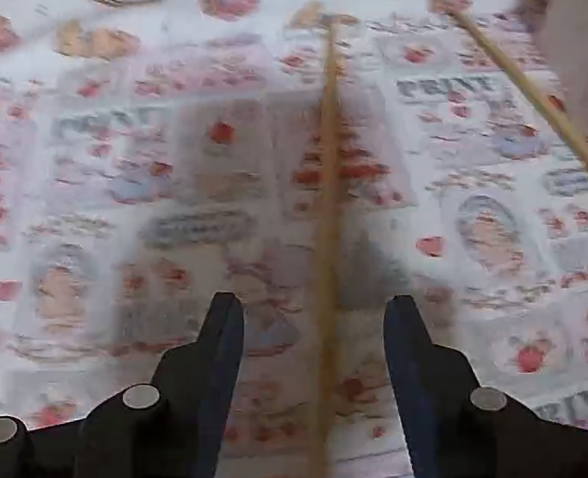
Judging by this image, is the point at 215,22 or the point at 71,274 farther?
the point at 215,22

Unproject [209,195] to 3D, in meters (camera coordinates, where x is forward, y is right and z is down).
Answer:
(0.196, -0.035, -0.017)

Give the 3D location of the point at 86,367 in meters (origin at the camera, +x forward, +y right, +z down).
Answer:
(0.160, -0.075, 0.048)

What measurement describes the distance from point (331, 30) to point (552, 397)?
21.4 centimetres

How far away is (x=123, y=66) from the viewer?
0.24 m

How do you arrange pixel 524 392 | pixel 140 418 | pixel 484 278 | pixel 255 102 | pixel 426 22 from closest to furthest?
pixel 140 418 < pixel 524 392 < pixel 484 278 < pixel 255 102 < pixel 426 22

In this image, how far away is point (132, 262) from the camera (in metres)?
0.18

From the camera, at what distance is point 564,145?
0.682 ft

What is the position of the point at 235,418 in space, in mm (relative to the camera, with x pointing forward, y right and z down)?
(153, -20, 61)

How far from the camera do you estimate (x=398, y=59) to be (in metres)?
0.24

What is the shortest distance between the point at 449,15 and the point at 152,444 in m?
0.28

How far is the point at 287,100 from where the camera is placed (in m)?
0.22

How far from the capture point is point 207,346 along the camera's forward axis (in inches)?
3.86

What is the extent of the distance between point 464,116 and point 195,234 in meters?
0.14

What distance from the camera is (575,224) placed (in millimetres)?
186

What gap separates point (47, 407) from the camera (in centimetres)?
15.2

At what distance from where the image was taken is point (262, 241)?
0.19m

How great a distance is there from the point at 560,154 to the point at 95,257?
0.21 meters

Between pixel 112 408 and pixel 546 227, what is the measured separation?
0.590ft

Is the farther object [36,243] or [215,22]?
[215,22]

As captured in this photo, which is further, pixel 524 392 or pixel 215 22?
pixel 215 22

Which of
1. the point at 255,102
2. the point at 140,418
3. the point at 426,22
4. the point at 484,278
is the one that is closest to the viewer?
the point at 140,418
